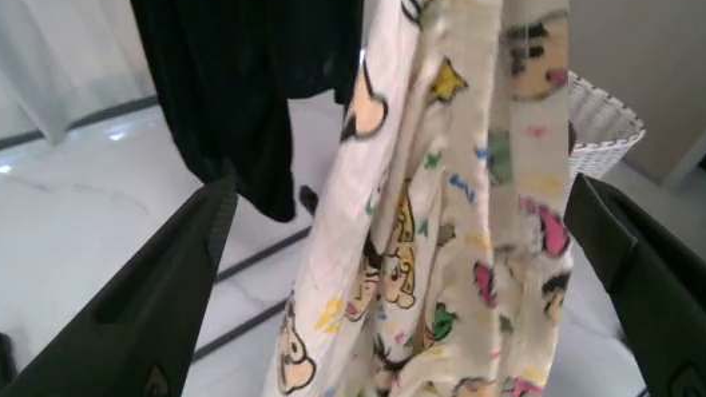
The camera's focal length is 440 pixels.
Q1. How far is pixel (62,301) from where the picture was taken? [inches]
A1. About 36.9 in.

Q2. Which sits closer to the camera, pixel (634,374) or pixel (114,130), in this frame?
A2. Pixel (634,374), it seems.

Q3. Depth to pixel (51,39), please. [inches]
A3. 45.3 in.

